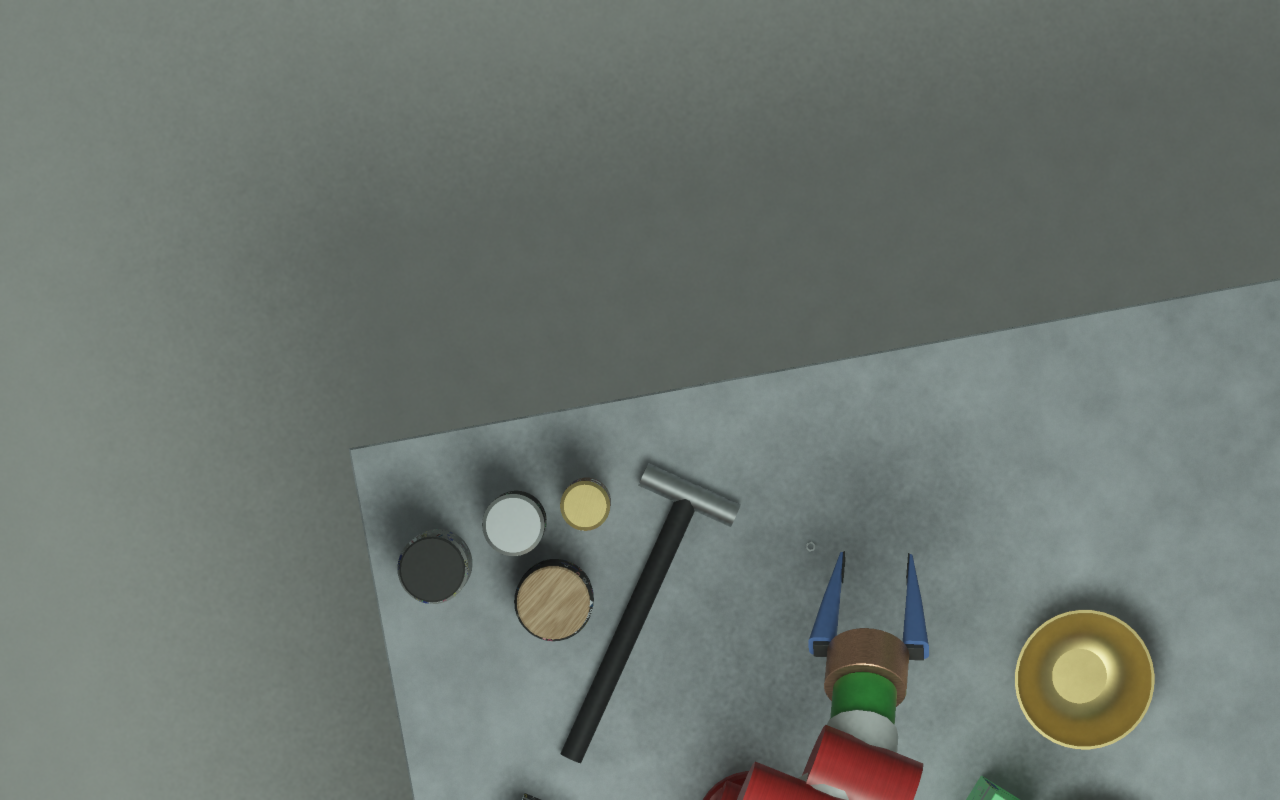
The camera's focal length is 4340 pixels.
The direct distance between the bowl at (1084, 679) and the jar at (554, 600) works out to 0.6 meters.
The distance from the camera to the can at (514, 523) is 4.6 meters.
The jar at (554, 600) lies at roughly 4.6 meters from the camera.
